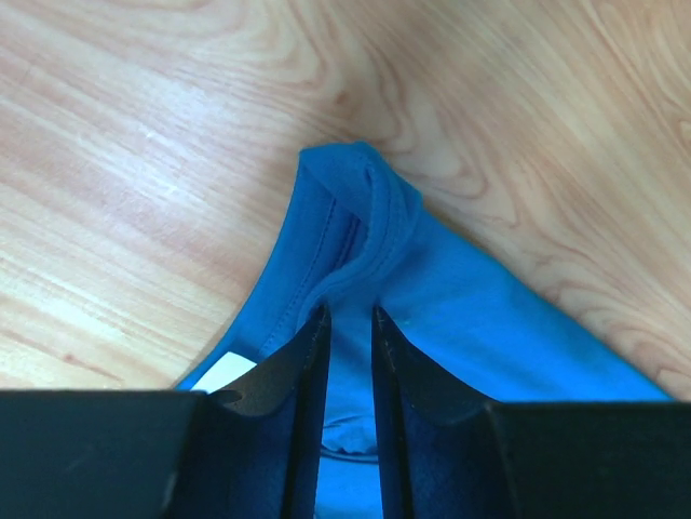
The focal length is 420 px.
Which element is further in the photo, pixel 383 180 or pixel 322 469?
pixel 322 469

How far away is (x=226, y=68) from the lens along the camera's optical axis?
118 millimetres

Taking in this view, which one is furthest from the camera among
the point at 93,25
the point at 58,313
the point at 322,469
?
the point at 322,469

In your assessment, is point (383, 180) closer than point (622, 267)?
Yes

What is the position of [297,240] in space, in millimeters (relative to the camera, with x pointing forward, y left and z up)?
(140, 18, 7)

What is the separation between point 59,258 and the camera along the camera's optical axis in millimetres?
133

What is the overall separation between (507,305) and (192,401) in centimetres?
14.6

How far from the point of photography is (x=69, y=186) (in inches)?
4.92

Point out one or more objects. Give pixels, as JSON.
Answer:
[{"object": "white label", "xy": [227, 373]}]

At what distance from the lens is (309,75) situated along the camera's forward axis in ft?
0.399

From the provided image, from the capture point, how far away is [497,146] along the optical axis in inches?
5.39

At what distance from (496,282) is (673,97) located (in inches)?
3.30

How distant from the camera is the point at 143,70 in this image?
0.380 ft

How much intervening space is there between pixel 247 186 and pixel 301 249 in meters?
0.027

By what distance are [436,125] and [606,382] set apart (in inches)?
5.37

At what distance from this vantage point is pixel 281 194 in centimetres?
13.4

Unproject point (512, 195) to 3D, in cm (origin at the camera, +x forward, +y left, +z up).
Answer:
(14.4, -5.5, 2.3)

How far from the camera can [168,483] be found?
0.029 meters
